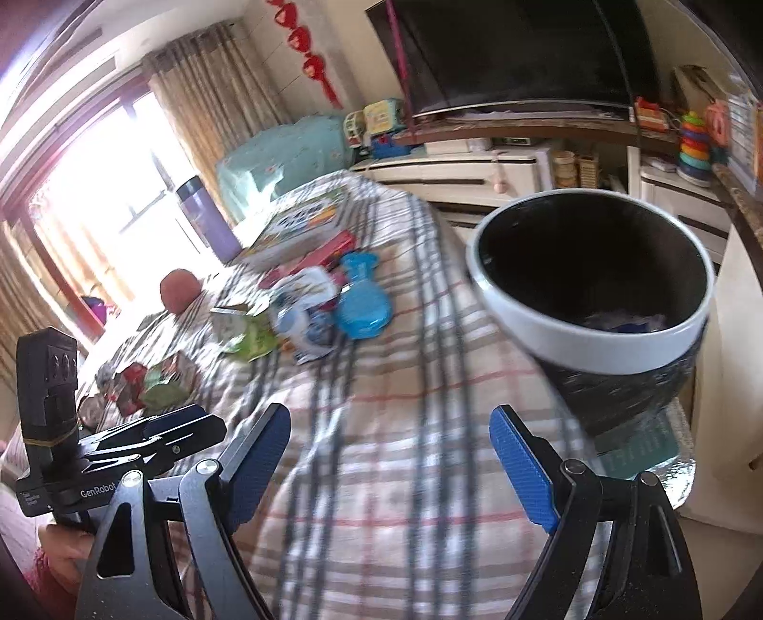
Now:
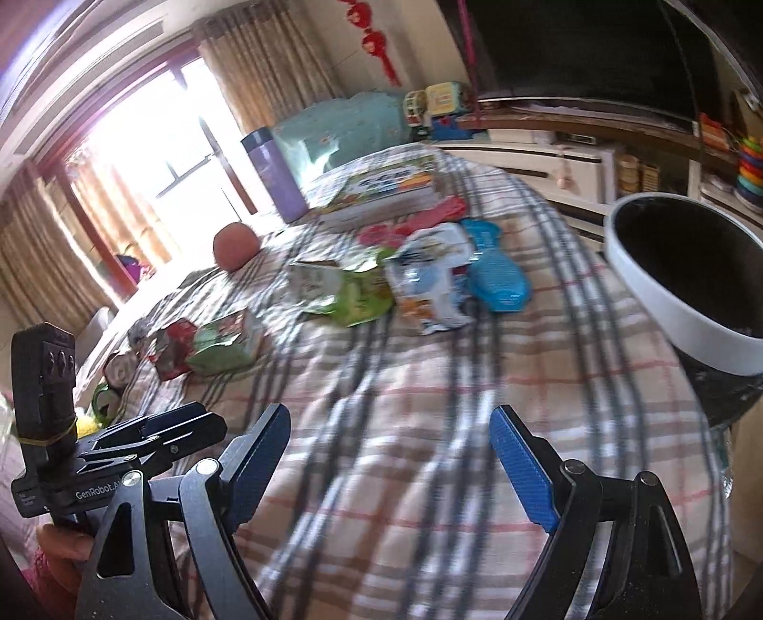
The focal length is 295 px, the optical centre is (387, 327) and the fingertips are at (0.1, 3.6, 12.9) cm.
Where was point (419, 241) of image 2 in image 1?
[288, 286]
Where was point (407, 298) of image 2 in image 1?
[279, 336]
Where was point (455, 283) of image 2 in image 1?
[312, 319]
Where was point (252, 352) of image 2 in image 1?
[187, 387]
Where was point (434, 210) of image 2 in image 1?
[322, 248]
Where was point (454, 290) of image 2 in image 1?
[311, 326]
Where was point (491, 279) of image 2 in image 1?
[351, 311]
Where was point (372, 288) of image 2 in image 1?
[265, 327]
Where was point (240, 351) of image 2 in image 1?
[177, 388]
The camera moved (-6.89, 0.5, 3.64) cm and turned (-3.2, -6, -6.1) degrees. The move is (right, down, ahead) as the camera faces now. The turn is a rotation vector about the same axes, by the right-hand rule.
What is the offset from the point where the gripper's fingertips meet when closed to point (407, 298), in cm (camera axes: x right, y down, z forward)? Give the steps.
Same point in image 1: (279, 336)
Lens distortion: small
Without the rotation = (279, 336) rotated by (3.2, 6, 6.1) degrees = (313, 310)
Shift in x = 313 - 407 = -94 px
Pixels from centre = 313 - 387 = -74 px
Depth = (focal length * move right - pixels from centre * move ahead) / shift = (295 * (-6.89) - (-74) * 3.64) / (-94) = (-2032.55 - (-269.36)) / (-94) = -1763.19 / (-94) = 18.8 cm
Right of the camera = (x - centre x) * depth / focal length = (407 - 387) * 18.8 / 295 = 1.3 cm
Down from the camera = (y - centre y) * depth / focal length = (298 - 327) * 18.8 / 295 = -1.8 cm
Offset = (right, down, depth) - fingertips = (1.3, -1.8, 18.8) - (0.1, 3.6, 12.9) = (1.2, -5.4, 5.9) cm
Is that point where the fingertips would close? no
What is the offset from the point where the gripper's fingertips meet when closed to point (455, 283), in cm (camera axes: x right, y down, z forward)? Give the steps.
Same point in image 1: (312, 319)
Lens distortion: small
Without the rotation = (312, 319) rotated by (3.2, 6, 6.1) degrees = (346, 297)
Shift in x = 346 - 455 = -109 px
Pixels from centre = 346 - 387 = -41 px
Depth = (focal length * move right - pixels from centre * move ahead) / shift = (295 * (-6.89) - (-41) * 3.64) / (-109) = (-2032.55 - (-149.24)) / (-109) = -1883.31 / (-109) = 17.3 cm
Right of the camera = (x - centre x) * depth / focal length = (455 - 387) * 17.3 / 295 = 4.0 cm
Down from the camera = (y - centre y) * depth / focal length = (283 - 327) * 17.3 / 295 = -2.6 cm
Offset = (right, down, depth) - fingertips = (4.0, -2.6, 17.3) - (0.1, 3.6, 12.9) = (3.9, -6.2, 4.4) cm
Is that point where the fingertips would close? no
